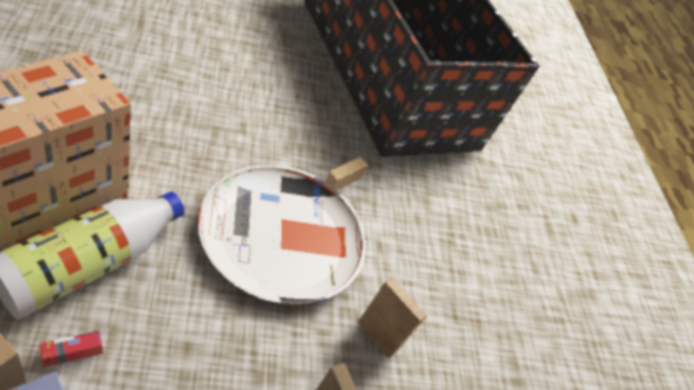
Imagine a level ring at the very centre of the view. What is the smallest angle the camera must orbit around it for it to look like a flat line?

45°

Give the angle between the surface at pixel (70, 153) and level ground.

90°

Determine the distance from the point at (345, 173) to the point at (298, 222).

94 mm

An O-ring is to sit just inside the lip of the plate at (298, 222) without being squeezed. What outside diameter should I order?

187 mm

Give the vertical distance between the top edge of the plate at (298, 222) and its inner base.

15 mm

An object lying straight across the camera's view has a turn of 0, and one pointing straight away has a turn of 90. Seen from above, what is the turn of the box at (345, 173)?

43°

